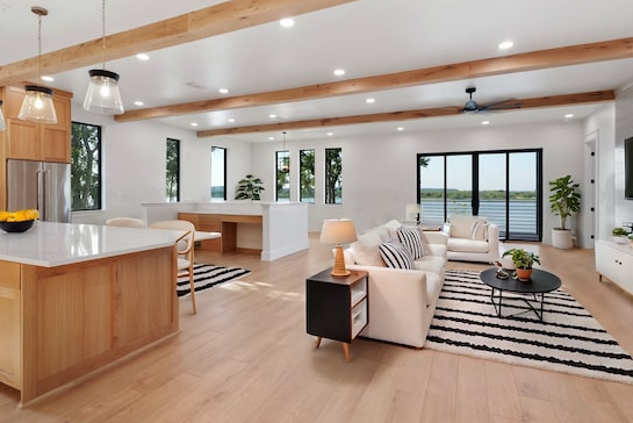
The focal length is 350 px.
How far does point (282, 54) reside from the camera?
4.14 metres

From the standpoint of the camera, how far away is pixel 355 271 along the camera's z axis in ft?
10.0

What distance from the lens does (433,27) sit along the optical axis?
11.4 feet

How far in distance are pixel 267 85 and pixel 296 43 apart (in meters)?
1.64

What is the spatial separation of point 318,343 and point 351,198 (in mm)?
7589

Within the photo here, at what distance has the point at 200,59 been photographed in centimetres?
432

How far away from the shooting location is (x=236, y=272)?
5.46 m

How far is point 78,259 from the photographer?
205 cm

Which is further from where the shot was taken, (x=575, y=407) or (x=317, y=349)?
(x=317, y=349)

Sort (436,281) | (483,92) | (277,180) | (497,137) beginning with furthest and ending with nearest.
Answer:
(277,180) → (497,137) → (483,92) → (436,281)

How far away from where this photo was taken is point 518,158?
884 centimetres

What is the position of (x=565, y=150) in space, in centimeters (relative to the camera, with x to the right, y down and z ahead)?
(568, -141, 838)

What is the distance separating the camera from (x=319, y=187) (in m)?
10.7

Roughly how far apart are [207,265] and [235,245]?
4.86 feet

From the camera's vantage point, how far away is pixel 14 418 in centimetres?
193

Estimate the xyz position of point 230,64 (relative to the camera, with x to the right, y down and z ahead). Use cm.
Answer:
(-112, -190, 447)

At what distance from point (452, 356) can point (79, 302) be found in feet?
9.03

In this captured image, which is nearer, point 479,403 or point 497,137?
point 479,403

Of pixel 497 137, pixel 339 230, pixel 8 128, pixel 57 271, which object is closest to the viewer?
pixel 57 271

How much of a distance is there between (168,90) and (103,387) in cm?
466

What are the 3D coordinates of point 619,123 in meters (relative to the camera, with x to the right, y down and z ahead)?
(4.71, -1.37, 5.73)

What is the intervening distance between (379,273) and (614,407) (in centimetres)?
162

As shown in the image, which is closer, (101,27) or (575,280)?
(101,27)
